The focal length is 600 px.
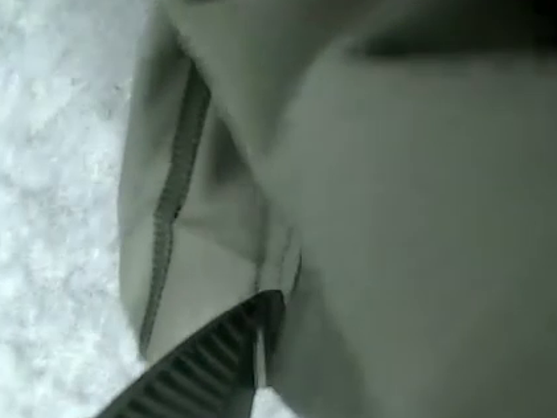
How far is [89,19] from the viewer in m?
0.154

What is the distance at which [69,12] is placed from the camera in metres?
0.154

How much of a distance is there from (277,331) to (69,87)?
0.285 ft

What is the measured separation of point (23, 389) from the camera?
0.195 meters

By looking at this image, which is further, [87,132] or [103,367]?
[103,367]

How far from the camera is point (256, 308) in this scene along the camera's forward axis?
0.418 ft

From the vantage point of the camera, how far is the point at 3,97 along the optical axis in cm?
16.4

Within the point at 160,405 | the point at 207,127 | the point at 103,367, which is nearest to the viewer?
the point at 160,405

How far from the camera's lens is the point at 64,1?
0.504ft

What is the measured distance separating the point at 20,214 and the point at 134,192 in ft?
0.128

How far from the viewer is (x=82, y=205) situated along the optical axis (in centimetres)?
17.2

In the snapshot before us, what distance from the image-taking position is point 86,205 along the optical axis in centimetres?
17.1

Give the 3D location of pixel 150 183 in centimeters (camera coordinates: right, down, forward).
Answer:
(-3.2, -0.7, 15.4)

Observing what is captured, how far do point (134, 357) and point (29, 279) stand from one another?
38mm

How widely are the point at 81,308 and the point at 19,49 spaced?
7.5 centimetres

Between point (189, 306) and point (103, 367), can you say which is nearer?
point (189, 306)

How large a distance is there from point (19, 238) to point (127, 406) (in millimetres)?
99

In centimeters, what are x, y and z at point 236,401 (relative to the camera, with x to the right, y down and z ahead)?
(-0.7, 3.3, 10.4)

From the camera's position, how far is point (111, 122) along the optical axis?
0.532 feet

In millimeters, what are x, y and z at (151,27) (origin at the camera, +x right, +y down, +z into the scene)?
(-31, -45, 151)

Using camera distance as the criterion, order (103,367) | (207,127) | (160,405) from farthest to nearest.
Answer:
1. (103,367)
2. (207,127)
3. (160,405)

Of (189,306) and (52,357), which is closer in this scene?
(189,306)
